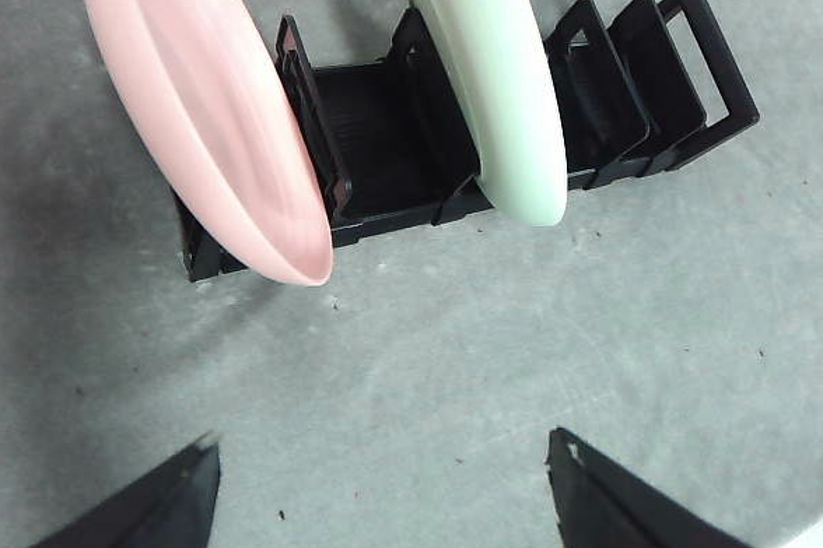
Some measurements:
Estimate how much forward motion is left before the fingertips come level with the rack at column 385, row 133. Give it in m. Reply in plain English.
The rack at column 385, row 133 lies ahead of the gripper tips, along the gripper axis, by 0.331 m.

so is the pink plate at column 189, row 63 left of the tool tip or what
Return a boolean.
True

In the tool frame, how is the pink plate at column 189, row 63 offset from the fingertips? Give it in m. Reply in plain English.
The fingertips will meet the pink plate at column 189, row 63 after a gripper-frame move of 0.094 m left, 0.069 m up and 0.216 m forward.

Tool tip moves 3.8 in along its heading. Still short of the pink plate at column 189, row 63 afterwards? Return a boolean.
True

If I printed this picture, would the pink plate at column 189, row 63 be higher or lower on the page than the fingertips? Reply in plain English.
The pink plate at column 189, row 63 is higher in the picture.

